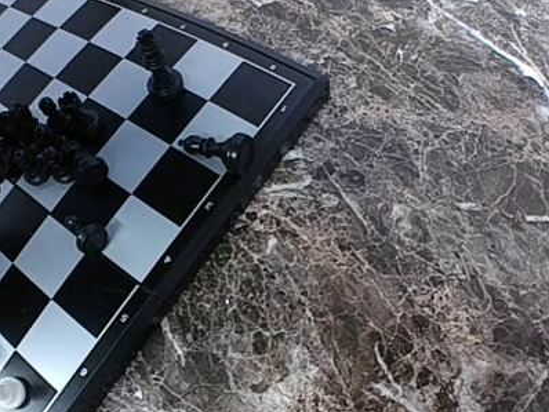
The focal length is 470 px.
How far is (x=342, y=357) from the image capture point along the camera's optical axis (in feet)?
0.68

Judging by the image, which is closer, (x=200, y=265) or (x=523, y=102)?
(x=200, y=265)

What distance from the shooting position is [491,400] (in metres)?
0.19

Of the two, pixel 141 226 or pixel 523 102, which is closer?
pixel 141 226

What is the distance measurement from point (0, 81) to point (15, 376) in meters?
0.18

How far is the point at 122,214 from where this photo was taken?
220 mm

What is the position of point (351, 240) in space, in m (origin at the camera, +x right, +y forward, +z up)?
(0.037, 0.228, -0.016)

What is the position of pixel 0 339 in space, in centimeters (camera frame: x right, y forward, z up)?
(-13.4, 19.8, -6.5)

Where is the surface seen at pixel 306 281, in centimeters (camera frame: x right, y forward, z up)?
(1.5, 22.1, -3.6)

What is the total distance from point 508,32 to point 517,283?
0.17 meters

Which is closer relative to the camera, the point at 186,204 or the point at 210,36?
the point at 186,204

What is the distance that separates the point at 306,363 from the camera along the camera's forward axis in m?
0.21

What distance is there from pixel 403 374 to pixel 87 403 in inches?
5.68

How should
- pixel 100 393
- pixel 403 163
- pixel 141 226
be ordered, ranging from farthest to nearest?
pixel 403 163, pixel 141 226, pixel 100 393

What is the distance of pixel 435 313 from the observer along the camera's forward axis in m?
0.21

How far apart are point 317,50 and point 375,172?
3.40 inches

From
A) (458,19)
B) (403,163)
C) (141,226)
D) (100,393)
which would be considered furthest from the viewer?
(458,19)

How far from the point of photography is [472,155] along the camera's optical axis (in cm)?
24.2

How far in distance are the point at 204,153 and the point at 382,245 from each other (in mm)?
96

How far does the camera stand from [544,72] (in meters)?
0.26

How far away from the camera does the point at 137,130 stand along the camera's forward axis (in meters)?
0.24

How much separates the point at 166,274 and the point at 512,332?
0.553 ft

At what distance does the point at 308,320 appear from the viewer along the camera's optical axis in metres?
0.21
